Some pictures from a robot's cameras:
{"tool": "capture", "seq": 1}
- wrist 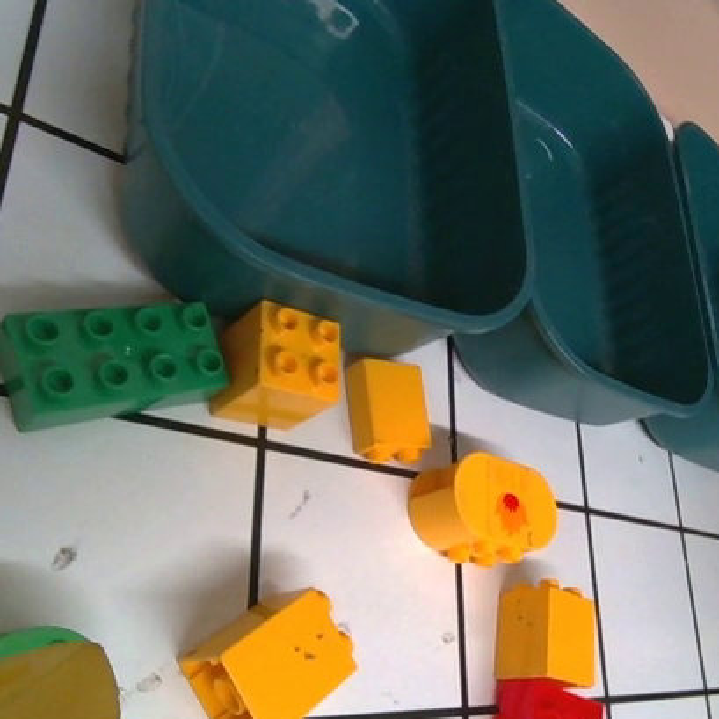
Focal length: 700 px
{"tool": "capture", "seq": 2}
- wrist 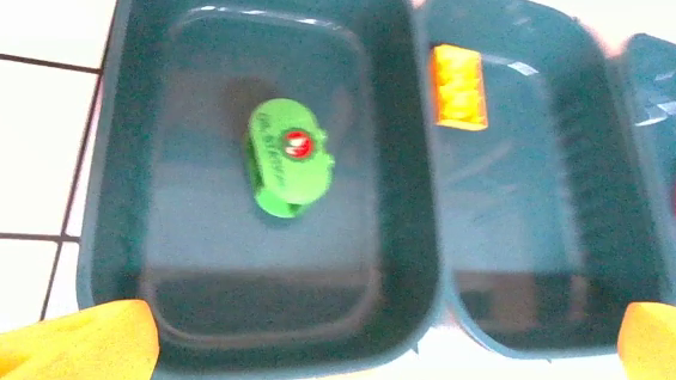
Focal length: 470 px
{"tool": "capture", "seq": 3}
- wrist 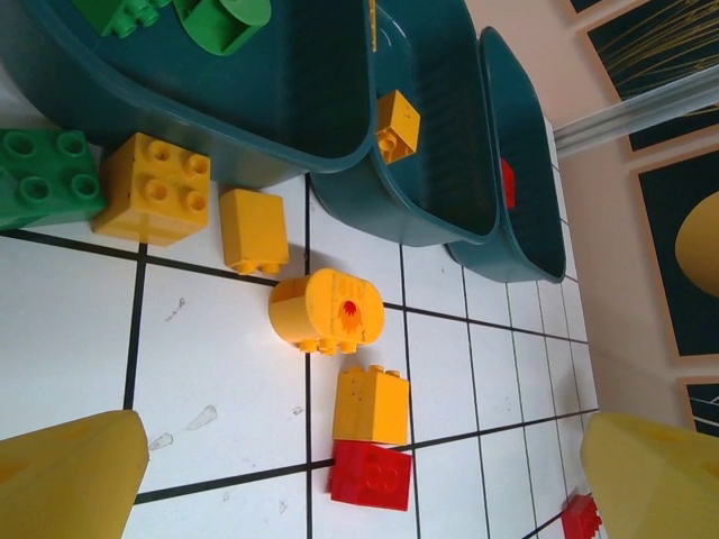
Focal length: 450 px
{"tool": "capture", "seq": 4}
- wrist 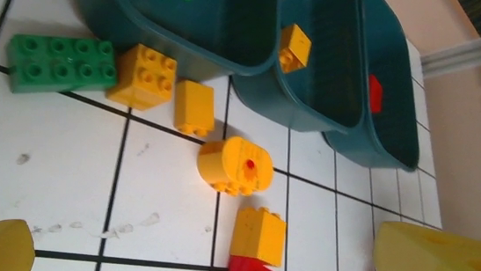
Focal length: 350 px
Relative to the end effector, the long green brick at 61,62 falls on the left.
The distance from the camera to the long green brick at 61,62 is 8.4 inches.
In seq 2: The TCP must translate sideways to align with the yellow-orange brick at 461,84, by 2.2 inches right.
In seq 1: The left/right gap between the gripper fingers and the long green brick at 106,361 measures 4.2 inches left.
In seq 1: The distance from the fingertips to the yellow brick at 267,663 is 5.3 inches.
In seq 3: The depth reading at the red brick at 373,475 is 9.8 inches.
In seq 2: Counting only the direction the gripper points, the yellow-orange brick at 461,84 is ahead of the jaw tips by 10.4 inches.
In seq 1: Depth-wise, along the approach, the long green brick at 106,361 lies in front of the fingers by 5.1 inches.
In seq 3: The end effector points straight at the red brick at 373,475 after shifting 0.3 inches right and 5.5 inches down.
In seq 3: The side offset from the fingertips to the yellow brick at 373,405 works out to 0.3 inches right.
